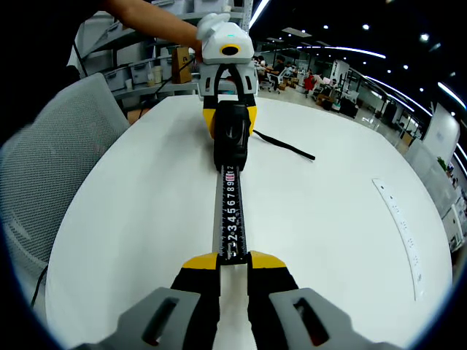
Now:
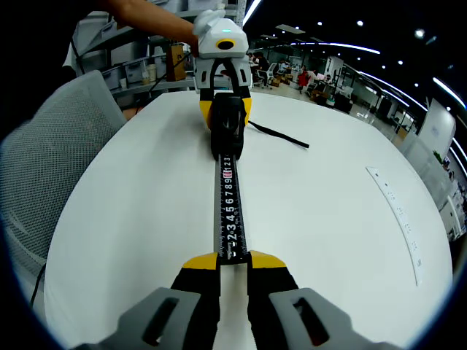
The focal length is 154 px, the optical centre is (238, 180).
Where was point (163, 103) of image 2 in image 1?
[167, 108]
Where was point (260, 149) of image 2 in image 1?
[264, 160]
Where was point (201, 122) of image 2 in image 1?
[204, 129]
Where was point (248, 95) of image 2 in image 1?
[253, 104]
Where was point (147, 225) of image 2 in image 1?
[148, 237]
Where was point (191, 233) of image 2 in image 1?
[192, 247]
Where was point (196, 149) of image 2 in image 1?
[199, 157]
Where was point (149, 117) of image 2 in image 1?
[153, 121]
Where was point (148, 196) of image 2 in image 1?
[149, 207]
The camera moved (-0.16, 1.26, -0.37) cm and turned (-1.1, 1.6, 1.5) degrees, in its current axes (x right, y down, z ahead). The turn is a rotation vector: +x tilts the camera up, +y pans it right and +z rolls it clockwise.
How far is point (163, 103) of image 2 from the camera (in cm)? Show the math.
Same point in image 1: (167, 108)
Lens distortion: too large to triangulate
Estimated depth ~ 40.0 cm
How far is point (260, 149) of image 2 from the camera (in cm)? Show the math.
Same point in image 1: (264, 160)
Lens distortion: small
Without the rotation = (264, 160) rotated by (1.1, -1.6, -1.5) degrees = (259, 156)
Parallax in y = 156 - 149 = 7 px, too small to triangulate
Estimated depth ~ 25.4 cm
